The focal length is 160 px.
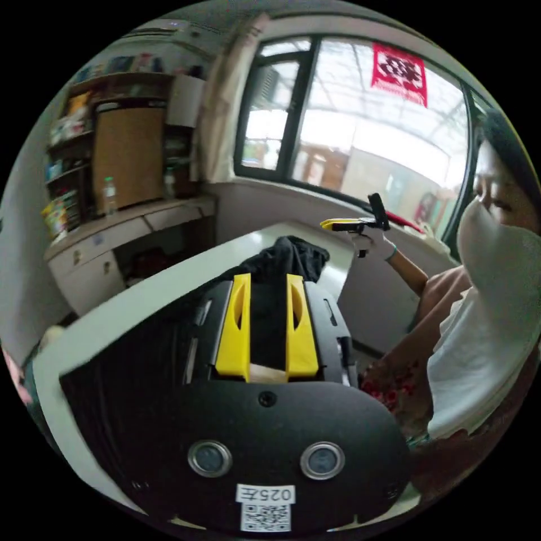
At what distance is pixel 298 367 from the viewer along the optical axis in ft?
0.201

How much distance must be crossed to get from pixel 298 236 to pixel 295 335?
813 mm

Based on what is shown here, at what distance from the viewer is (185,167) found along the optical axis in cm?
104.5

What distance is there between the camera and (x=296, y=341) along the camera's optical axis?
0.073m

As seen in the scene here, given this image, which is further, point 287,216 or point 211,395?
point 287,216

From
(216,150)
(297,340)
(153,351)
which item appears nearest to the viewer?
(297,340)

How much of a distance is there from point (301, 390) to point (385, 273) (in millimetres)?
1152

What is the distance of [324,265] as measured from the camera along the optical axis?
61.7cm

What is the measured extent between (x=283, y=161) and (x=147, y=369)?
1.610 m

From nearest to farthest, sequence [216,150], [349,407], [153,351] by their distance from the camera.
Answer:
[349,407] → [153,351] → [216,150]

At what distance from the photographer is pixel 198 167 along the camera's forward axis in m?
1.098

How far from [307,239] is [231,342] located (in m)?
0.824

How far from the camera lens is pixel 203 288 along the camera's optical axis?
0.398 meters

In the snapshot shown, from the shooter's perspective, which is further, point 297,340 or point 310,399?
point 297,340

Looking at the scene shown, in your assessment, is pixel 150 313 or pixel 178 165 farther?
pixel 178 165

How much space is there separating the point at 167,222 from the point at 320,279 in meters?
1.187

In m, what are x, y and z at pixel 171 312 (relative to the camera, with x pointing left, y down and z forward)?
(0.235, 0.085, 0.313)

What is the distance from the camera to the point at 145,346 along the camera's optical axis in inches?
9.53

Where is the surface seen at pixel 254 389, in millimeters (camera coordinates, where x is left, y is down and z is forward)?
(7, 41, 48)

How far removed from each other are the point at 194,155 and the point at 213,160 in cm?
26.4

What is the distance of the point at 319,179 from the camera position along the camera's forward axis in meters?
1.207

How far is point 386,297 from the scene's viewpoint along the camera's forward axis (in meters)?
0.979

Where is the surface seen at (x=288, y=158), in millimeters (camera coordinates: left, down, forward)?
(-141, -1042, 1178)
